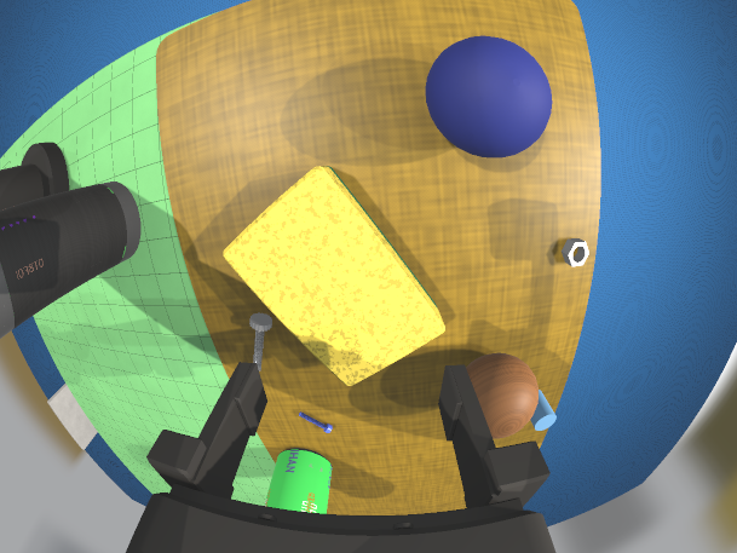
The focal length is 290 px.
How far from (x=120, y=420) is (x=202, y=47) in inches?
16.45

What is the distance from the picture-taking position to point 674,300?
119.9cm

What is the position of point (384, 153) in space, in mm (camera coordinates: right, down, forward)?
(8, -64, 142)

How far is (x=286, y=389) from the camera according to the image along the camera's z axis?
20.3cm

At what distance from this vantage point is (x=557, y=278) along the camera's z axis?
16.5 centimetres

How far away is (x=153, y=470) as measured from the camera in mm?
298

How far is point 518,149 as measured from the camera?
10.1 cm

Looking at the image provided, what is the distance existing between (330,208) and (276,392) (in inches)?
6.01

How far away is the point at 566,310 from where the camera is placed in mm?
174

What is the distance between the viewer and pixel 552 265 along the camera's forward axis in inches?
6.37

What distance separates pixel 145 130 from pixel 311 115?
0.12m

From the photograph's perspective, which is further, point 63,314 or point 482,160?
point 63,314

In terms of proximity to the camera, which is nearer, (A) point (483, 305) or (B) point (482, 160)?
(B) point (482, 160)

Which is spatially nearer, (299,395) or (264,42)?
(264,42)

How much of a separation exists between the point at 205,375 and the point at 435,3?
302mm

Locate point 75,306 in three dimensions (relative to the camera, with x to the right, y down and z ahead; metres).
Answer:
(-0.296, 0.032, 0.188)

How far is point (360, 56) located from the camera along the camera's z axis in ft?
0.40
